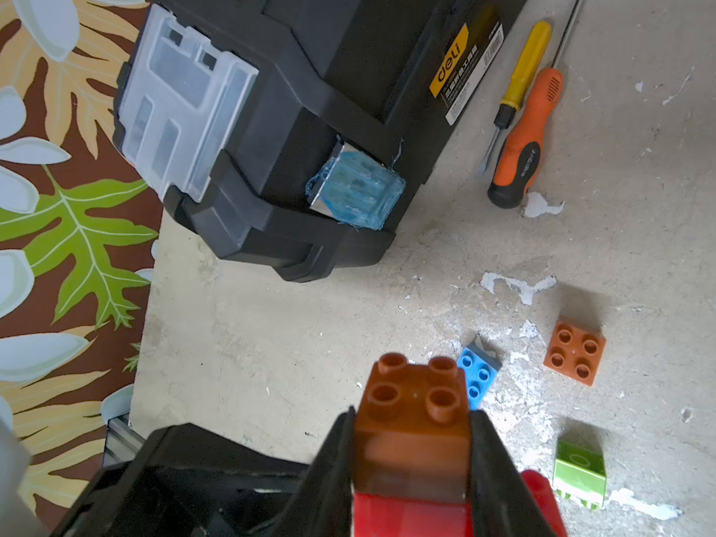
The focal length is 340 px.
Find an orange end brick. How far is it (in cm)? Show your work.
Pixel: (411, 429)
Opposite edges: (355, 423), (470, 431)
Apparent span = sqrt((470 - 355)^2 + (431 - 423)^2) = 115 px
Physical span: about 3.0 cm
Depth = focal length * physical span / apparent span = 340 * 3.0 / 115 = 8.9 cm
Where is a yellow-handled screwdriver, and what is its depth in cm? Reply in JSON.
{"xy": [523, 73], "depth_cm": 28.3}
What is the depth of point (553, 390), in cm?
26.7
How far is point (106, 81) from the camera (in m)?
0.493
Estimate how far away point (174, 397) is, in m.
0.479
